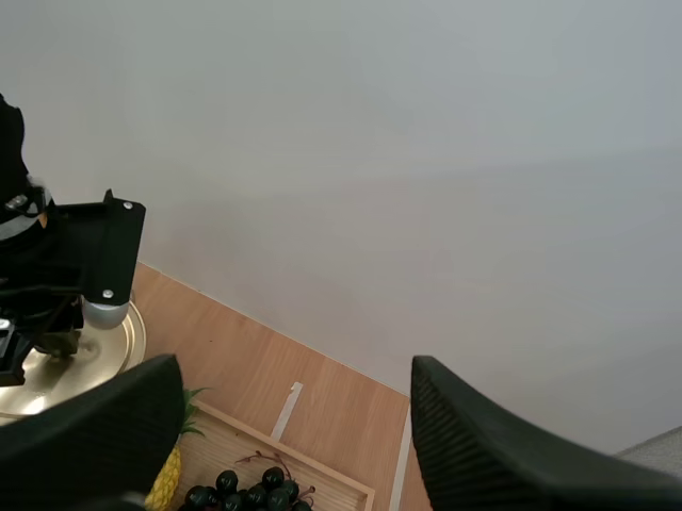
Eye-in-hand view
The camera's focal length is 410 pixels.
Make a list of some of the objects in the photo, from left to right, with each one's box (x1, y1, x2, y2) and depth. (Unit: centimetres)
- gold metal plate: [0, 302, 146, 425], 42.2 cm
- wooden tray: [170, 402, 374, 511], 46.7 cm

